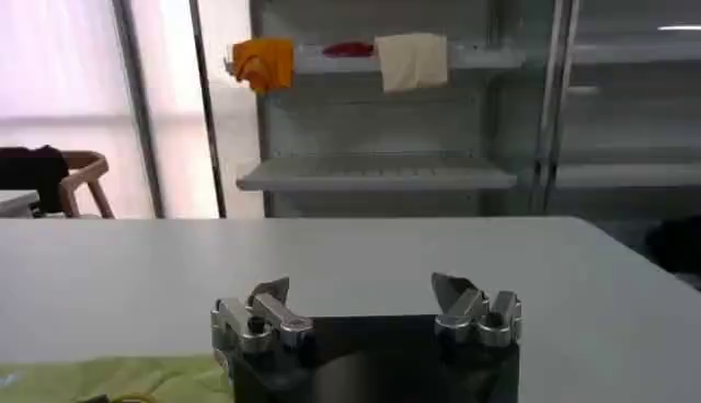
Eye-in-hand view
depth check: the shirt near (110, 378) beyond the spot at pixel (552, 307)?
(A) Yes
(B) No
(B)
